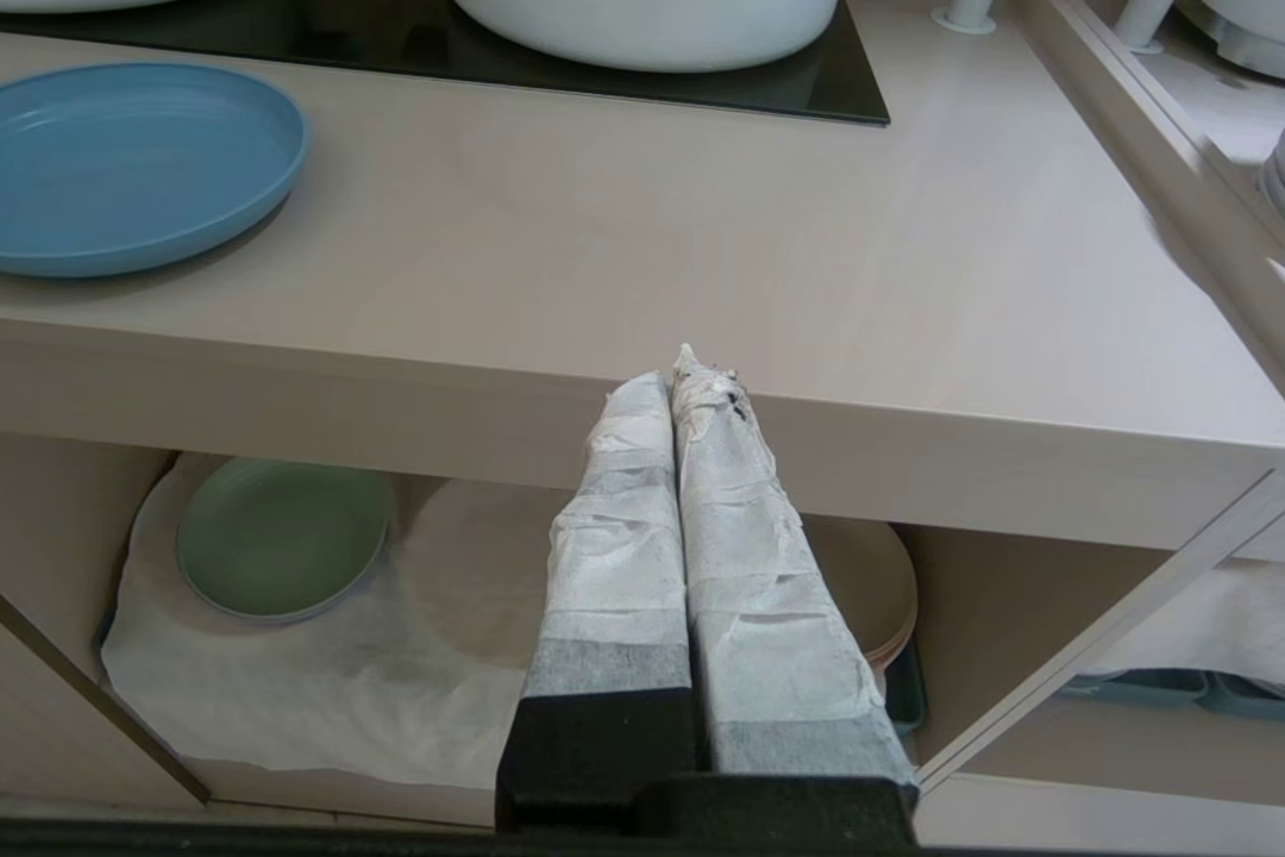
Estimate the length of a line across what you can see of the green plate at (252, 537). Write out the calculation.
Actual span ~ 19.9 cm
Opposite edges: (177, 530), (382, 550)
Span in the image = sqrt((382 - 177)**2 + (550 - 530)**2) = 206 px
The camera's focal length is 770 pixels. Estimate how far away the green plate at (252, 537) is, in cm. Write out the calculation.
Depth = focal length * actual span / span in the image = 770 * 19.9 / 206 = 74.4 cm
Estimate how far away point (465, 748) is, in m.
0.72
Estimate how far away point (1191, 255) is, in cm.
43.7
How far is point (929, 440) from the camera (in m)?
0.35
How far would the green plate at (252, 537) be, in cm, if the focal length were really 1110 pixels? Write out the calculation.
Depth = focal length * actual span / span in the image = 1110 * 19.9 / 206 = 107.2 cm
